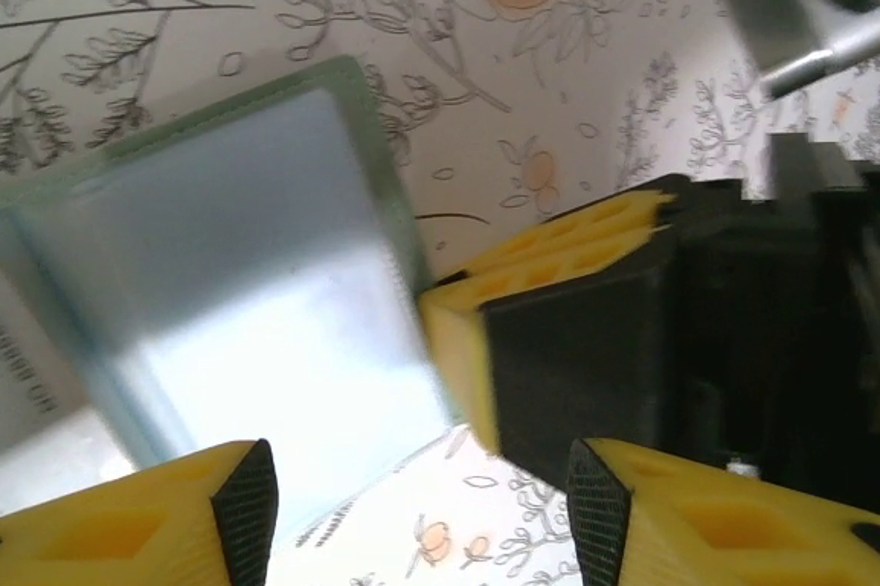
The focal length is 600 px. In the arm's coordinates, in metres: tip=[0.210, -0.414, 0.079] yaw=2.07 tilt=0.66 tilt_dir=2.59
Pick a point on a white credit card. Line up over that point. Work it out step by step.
White credit card: pixel (14, 438)
Going straight down, the gripper lands at: (287, 370)
Gap right in the picture: about -0.055 m
Gap up in the picture: about -0.003 m
Picture right, in the arm's axes = (cos(yaw), sin(yaw)) = (cos(2.07), sin(2.07)) = (-0.479, 0.878)
Picture up, in the arm's axes = (-sin(yaw), cos(yaw)) = (-0.878, -0.479)
Move = gap right * picture right + gap up * picture up = -0.055 * (-0.479, 0.878) + (-0.003) * (-0.878, -0.479) = (0.029, -0.047) m
Goal = tip + move = (0.210, -0.414) + (0.029, -0.047) = (0.239, -0.461) m
Length of the move = sqrt(0.029^2 + (-0.047)^2) = 0.055 m
Already lined up (within 0.02 m)? 0.055 >= 0.02, so no
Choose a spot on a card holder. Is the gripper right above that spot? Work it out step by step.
Card holder: pixel (224, 270)
Going straight down, the gripper lands at: (287, 370)
Gap right in the picture: about -0.013 m
Gap up in the picture: about 0.026 m
Picture right, in the arm's axes = (cos(yaw), sin(yaw)) = (cos(2.07), sin(2.07)) = (-0.479, 0.878)
Picture up, in the arm's axes = (-sin(yaw), cos(yaw)) = (-0.878, -0.479)
Move = gap right * picture right + gap up * picture up = -0.013 * (-0.479, 0.878) + 0.026 * (-0.878, -0.479) = (-0.017, -0.024) m
Goal = tip + move = (0.210, -0.414) + (-0.017, -0.024) = (0.193, -0.438) m
Length of the move = sqrt((-0.017)^2 + (-0.024)^2) = 0.029 m
Lined up (within 0.02 m)? 0.029 >= 0.02, so no
